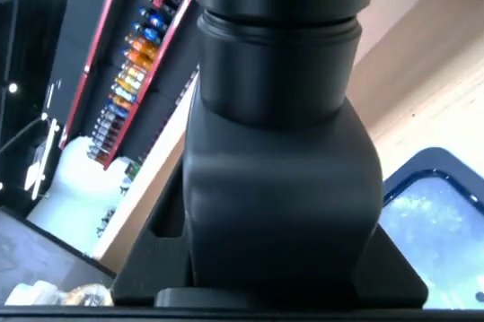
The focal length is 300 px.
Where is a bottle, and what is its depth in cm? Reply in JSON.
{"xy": [140, 44], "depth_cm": 178.5}
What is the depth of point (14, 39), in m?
3.15
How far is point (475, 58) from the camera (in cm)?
24.4
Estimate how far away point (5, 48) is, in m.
3.12
